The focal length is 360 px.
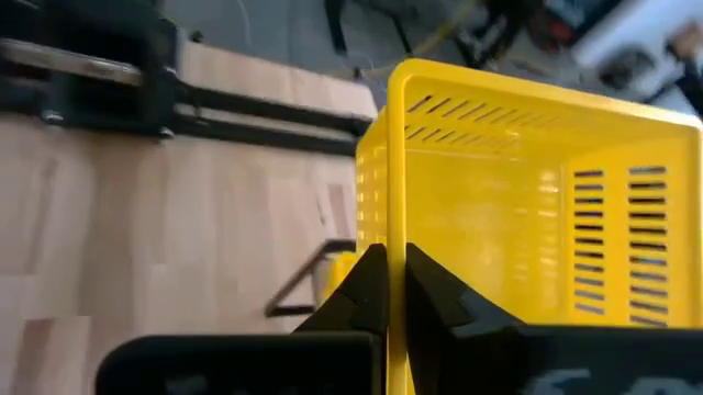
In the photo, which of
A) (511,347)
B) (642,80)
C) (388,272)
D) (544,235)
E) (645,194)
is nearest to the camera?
(511,347)

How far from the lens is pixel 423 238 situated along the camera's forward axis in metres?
0.184

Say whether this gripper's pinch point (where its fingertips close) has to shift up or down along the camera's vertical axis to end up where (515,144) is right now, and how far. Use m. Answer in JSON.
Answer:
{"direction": "up", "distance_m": 0.046}

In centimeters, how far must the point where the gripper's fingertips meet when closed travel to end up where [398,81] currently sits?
5.4

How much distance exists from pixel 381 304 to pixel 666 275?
0.178 metres

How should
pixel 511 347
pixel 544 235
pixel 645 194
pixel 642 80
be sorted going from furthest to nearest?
pixel 642 80 → pixel 544 235 → pixel 645 194 → pixel 511 347

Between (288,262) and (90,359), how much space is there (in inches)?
7.97

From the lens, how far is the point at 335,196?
0.517 meters

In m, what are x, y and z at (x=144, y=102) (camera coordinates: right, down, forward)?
(-0.251, -0.112, 0.414)

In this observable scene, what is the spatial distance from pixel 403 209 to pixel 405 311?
0.090ft

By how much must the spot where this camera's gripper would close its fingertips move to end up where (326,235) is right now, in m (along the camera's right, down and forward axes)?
(-0.053, 0.032, 0.368)

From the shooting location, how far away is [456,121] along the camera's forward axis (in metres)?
0.153

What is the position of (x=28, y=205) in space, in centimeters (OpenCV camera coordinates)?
(-31.4, 0.8, 33.4)

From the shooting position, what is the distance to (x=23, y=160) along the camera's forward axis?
351mm

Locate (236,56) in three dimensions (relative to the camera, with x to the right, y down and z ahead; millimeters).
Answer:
(-194, -225, 564)

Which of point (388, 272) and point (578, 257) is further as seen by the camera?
point (578, 257)

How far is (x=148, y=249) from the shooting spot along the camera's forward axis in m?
0.364

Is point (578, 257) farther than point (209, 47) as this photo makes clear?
No

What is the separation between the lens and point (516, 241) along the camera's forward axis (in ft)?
0.658

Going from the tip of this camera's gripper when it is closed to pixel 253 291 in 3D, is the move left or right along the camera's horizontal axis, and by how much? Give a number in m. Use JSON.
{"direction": "left", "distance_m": 0.127}

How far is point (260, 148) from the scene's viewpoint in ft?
1.627

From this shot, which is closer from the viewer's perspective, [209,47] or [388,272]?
[388,272]

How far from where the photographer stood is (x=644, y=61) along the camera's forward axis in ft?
9.758

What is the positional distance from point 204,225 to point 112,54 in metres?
0.216

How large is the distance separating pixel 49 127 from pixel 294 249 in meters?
0.296

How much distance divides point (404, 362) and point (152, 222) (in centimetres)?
37.0

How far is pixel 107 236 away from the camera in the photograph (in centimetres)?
35.2
